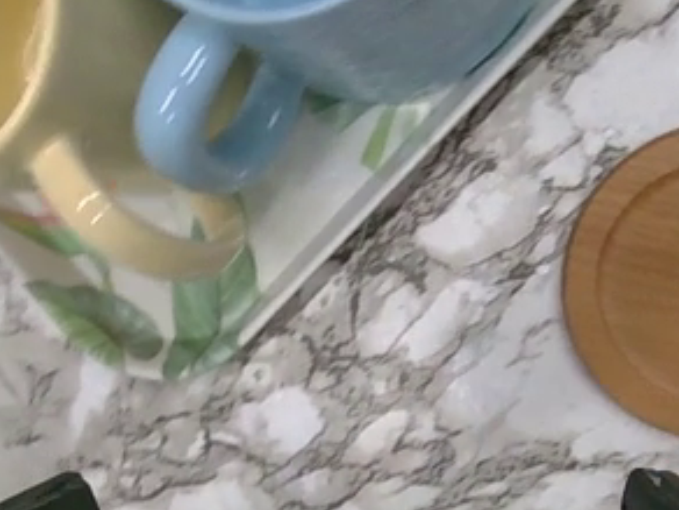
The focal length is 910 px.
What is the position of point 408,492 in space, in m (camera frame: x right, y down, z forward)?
(0.022, 0.076, 0.286)

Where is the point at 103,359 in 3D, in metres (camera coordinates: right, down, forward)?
(-0.076, 0.034, 0.298)

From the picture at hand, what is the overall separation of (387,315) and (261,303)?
4.0 centimetres

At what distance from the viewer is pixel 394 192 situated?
28.8 cm

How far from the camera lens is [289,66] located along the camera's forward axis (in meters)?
0.24

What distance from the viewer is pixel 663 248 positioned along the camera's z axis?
0.26m

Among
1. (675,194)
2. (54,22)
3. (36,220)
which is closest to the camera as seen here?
(54,22)

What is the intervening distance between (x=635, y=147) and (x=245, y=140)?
112 mm

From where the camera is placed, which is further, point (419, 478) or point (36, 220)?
point (36, 220)

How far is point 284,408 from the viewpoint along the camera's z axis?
300 millimetres

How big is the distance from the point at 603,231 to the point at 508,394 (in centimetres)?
5.7

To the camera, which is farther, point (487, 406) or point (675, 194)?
point (487, 406)

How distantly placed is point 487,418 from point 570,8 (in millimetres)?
123

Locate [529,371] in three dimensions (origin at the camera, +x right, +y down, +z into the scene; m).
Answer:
(0.058, 0.036, 0.274)

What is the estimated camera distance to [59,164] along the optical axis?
0.735 feet

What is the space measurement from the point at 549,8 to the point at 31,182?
146 mm

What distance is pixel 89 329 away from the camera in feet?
1.00

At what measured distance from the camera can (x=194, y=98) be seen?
0.22 metres

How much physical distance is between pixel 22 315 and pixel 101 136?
0.12 metres

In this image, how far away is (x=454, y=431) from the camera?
0.28 metres

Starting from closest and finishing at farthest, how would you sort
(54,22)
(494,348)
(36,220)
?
1. (54,22)
2. (494,348)
3. (36,220)

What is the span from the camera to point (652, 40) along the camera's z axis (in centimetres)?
26.3

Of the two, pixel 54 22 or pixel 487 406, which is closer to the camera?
pixel 54 22
